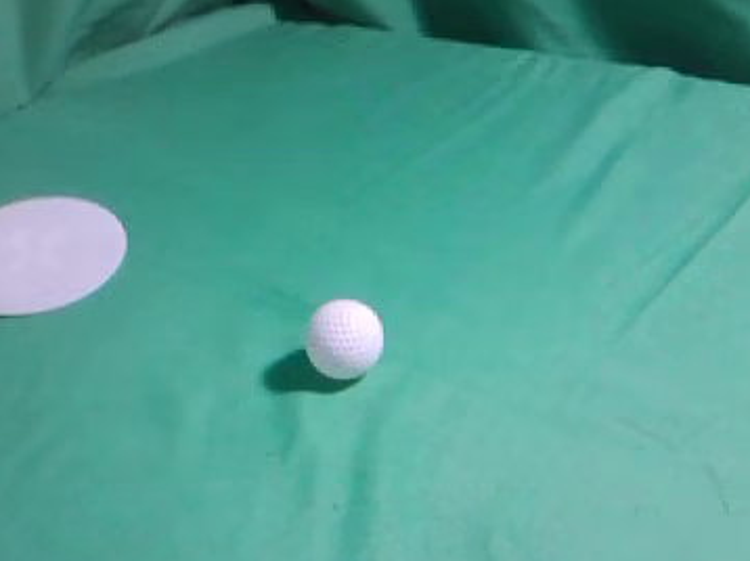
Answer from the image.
What gripper opening do I need for the ball at (x=344, y=344) (cm)? Write numbers in words. Four centimetres.
Which of the ball at (x=344, y=344) or the round white plate at (x=32, y=256) is the shorter distance from the camera? The ball.
